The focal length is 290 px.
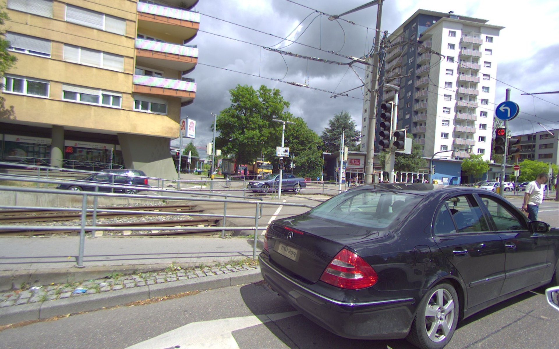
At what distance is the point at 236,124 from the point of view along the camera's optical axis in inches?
1209

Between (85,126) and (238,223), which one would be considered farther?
(85,126)

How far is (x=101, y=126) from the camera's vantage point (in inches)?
869

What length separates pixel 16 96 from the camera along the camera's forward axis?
19.8 m

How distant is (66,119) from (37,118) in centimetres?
167

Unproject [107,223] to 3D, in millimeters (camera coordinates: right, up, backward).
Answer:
(-4562, -1182, -7527)

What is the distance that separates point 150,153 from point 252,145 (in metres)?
10.00

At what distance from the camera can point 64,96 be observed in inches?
840

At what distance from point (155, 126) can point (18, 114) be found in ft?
28.7

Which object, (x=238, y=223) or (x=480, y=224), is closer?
(x=480, y=224)

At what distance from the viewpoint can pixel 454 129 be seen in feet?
214

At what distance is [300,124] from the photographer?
6531cm

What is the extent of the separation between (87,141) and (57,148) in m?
3.46

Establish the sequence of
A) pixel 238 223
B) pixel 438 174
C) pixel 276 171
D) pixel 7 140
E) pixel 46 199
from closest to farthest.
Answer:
pixel 238 223, pixel 46 199, pixel 7 140, pixel 438 174, pixel 276 171

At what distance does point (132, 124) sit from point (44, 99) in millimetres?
5692

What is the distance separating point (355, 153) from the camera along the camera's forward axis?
197 ft

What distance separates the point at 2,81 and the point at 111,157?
870cm

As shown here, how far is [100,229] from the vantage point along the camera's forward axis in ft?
24.2

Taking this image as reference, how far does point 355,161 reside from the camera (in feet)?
197

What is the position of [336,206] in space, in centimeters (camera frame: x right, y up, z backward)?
(70, -37, -364)

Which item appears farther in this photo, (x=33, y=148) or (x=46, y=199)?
(x=33, y=148)

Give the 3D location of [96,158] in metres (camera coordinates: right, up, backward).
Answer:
(-16.42, 1.52, -25.46)

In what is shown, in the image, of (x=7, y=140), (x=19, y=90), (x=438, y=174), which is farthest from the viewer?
(x=438, y=174)
